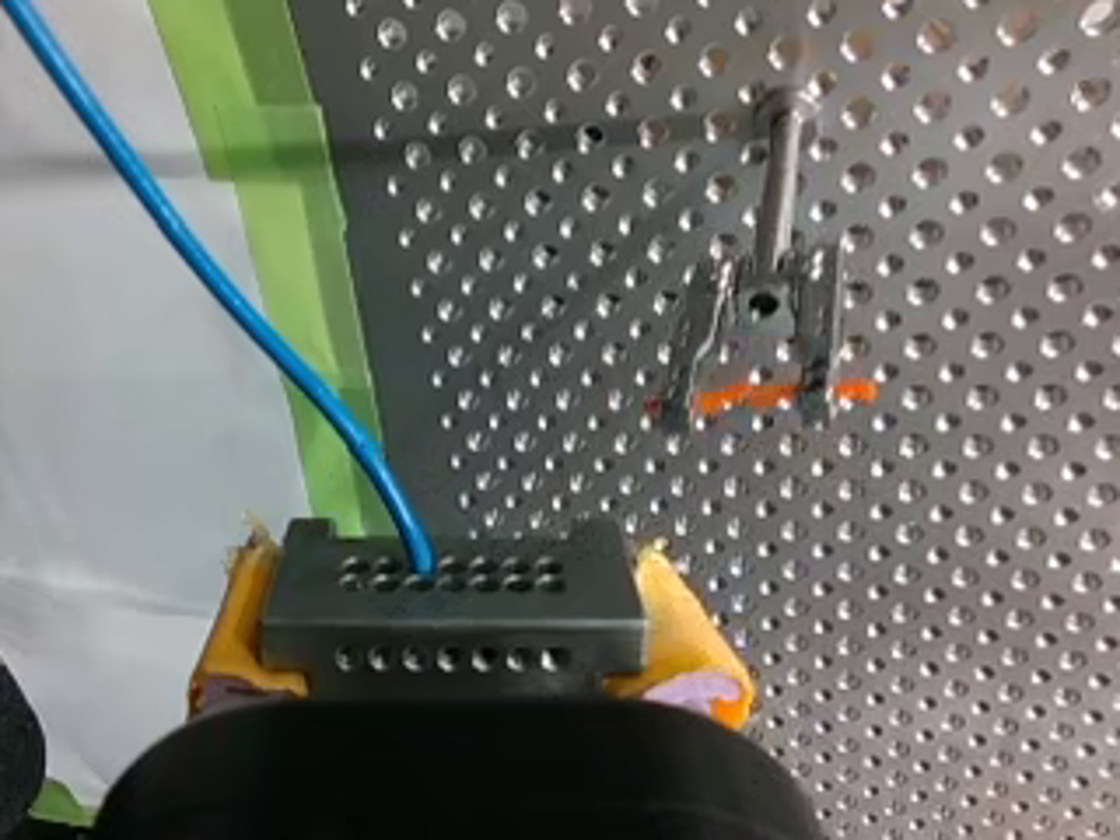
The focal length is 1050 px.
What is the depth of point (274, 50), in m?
0.356
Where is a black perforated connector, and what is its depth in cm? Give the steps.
Pixel: (453, 589)
Endpoints: (264, 607), (638, 607)
Size in the image = 638 - 264 = 374 px
True size ≈ 4.0 cm
Depth = focal length * true size / size in the image = 1050 * 4.0 / 374 = 11.2 cm
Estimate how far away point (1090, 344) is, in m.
0.333
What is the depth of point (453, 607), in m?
0.114
